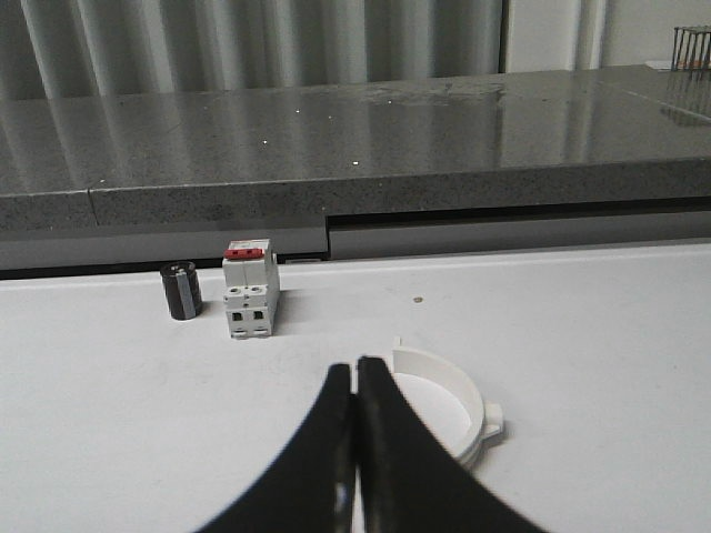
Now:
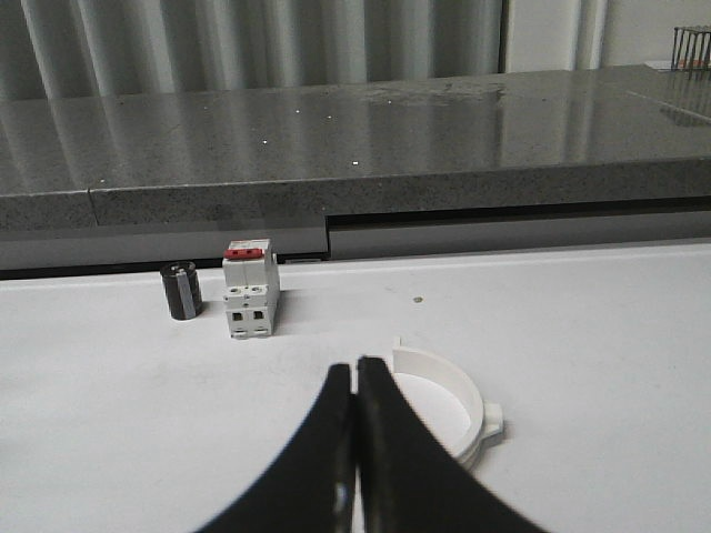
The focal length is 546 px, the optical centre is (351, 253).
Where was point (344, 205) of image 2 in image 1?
[344, 205]
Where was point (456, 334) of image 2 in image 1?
[456, 334]
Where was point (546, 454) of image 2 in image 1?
[546, 455]
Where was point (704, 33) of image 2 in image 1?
[705, 34]
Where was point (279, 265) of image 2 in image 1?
[279, 265]
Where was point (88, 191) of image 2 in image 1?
[88, 191]
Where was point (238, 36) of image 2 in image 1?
[238, 36]
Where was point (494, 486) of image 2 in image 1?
[495, 487]
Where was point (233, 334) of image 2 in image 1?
[233, 334]
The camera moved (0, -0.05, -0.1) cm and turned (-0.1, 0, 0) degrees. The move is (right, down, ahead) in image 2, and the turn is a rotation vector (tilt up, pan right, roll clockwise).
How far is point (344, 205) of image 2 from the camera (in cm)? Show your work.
In image 1: (344, 205)
Lens distortion: small
Without the rotation = (344, 205) rotated by (0.1, 0, 0) degrees = (344, 204)
Shift in y = 204 - 205 = -1 px, too small to triangulate
Estimated depth ≈ 55.3 cm
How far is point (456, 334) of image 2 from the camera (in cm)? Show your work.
In image 1: (456, 334)
Lens distortion: small
Without the rotation = (456, 334) rotated by (0.1, 0, 0) degrees = (456, 333)
Shift in y = 333 - 334 = -1 px, too small to triangulate
Estimated depth ≈ 45.6 cm
